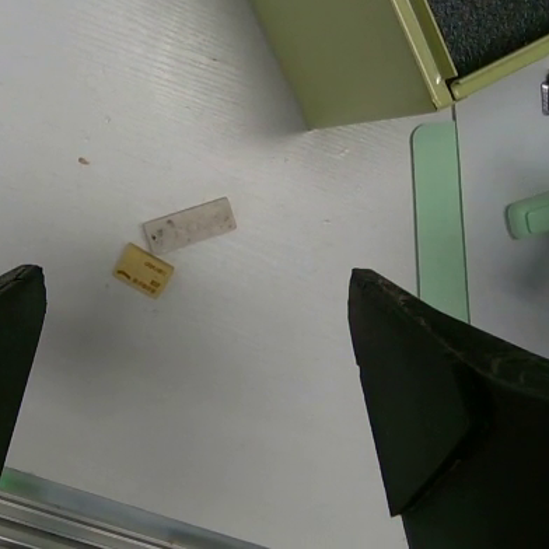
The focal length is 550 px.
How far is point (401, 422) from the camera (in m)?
0.107
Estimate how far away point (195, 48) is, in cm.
33.4
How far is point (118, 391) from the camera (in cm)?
35.7
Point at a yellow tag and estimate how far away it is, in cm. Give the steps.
Location: (144, 270)
Edge pixels: (120, 258), (166, 284)
Apparent span = √((166 − 120)² + (284 − 258)²) = 53 px
Real span ≈ 3.3 cm
Depth = focal length × real span ÷ apparent span = 550 × 3.3 ÷ 53 = 34.2 cm
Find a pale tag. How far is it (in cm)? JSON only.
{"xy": [188, 224], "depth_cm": 33.9}
